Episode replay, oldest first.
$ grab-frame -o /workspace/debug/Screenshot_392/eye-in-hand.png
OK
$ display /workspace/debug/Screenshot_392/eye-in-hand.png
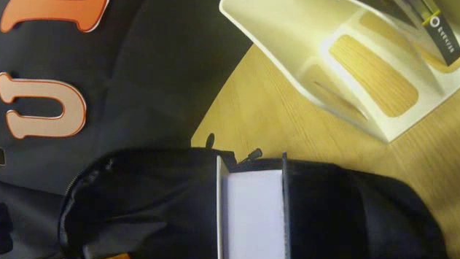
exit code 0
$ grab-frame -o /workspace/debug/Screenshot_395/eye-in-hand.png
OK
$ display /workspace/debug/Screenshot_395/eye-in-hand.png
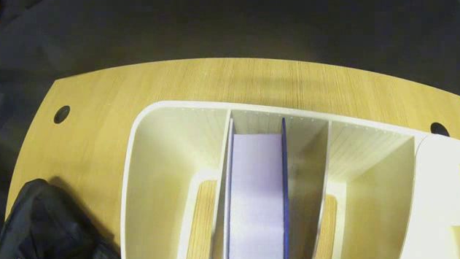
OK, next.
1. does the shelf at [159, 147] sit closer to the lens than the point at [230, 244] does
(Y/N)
N
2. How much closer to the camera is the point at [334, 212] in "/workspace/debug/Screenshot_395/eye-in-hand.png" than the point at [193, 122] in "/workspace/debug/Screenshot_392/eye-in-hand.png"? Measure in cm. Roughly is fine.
51 cm
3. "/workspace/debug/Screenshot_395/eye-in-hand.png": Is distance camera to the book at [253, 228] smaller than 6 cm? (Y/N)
N
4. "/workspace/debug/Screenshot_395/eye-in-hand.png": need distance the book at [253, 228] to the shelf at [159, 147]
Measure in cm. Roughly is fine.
roughly 15 cm
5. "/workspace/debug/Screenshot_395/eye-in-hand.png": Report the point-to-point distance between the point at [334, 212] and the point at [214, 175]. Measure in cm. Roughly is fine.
roughly 18 cm
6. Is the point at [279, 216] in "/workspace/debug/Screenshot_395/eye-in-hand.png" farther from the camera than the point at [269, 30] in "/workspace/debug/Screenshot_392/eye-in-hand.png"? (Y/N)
N
